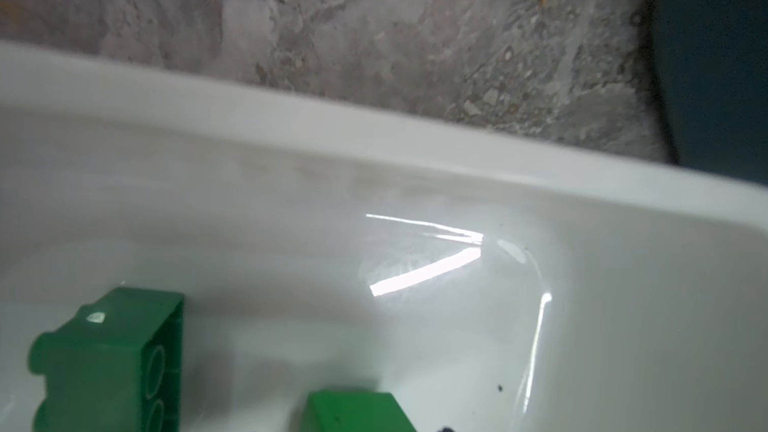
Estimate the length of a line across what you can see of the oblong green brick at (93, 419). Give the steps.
Physical size: about 3.9 cm
Endpoints: (34, 417), (179, 422)
Size in pixels = sqrt((179 - 34)^2 + (422 - 417)^2) = 145 px
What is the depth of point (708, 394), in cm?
8.5
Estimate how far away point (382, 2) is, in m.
0.10
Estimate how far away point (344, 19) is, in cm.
9.5
